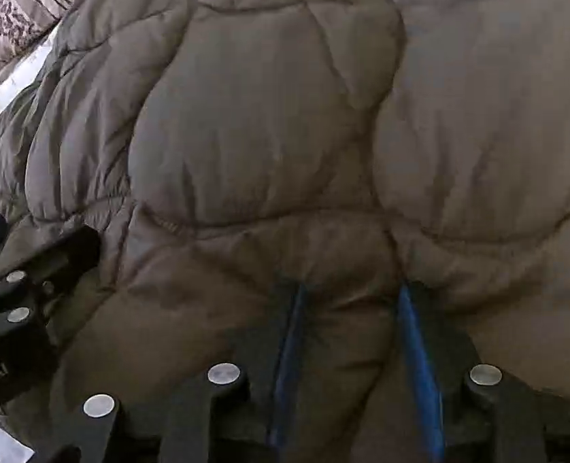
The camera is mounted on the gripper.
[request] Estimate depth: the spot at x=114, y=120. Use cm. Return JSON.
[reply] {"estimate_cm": 16.5}
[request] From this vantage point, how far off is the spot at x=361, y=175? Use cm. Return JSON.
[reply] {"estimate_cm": 13.1}
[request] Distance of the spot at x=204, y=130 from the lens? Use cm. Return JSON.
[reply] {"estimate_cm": 14.2}
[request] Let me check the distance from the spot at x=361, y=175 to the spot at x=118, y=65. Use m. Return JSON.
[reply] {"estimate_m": 0.126}
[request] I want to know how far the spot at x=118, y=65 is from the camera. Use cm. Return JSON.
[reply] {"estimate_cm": 17.4}
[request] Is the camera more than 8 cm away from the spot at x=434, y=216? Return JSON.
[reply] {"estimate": true}
